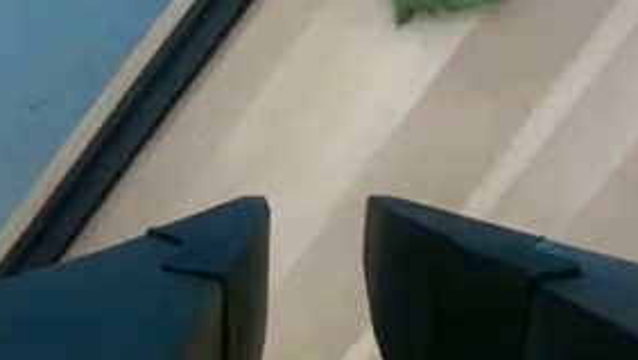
Prompt: Check whether the distance from the camera to the spot at pixel <89, 177> exceeds 16 centimeters.
Response: Yes.

Prompt: the camera and the spot at pixel <64, 57> more than 200 centimeters apart?
Response: No.

Prompt: Guess how far the spot at pixel <401, 125> is from the lens. Round it.
Response: Around 37 centimeters.

Prompt: Distance of the spot at pixel <354, 23> from the lens? Round it.
Response: That's 37 centimeters.

Prompt: Let me know the depth of the spot at pixel <532, 136>. Round it.
Response: 36 centimeters.

